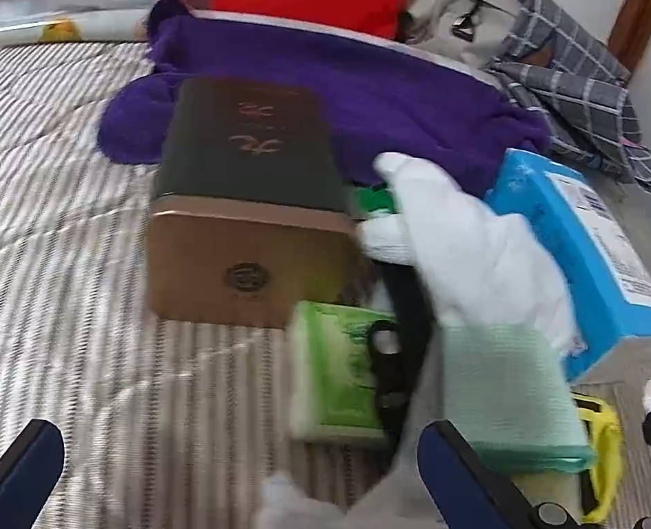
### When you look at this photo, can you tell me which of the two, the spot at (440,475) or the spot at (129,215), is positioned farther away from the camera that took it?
the spot at (129,215)

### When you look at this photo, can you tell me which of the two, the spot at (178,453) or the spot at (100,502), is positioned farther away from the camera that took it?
the spot at (178,453)

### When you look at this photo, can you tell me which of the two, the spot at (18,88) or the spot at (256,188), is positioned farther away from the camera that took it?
the spot at (18,88)

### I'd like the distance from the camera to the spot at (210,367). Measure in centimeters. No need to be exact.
17 cm

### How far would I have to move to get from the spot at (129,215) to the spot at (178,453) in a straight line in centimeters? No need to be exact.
13 cm

